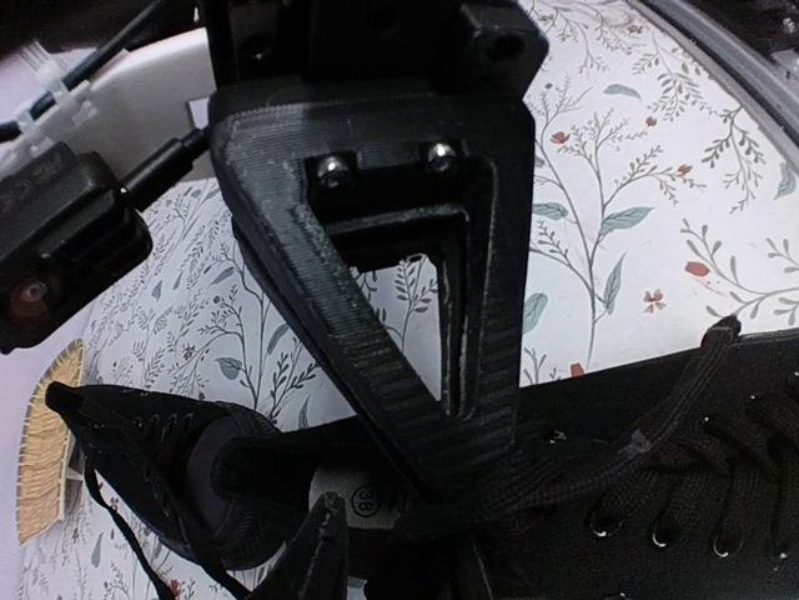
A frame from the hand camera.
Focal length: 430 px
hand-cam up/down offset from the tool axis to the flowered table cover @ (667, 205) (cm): up 5.1
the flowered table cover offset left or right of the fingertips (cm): right 12.9
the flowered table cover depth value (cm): 17.2
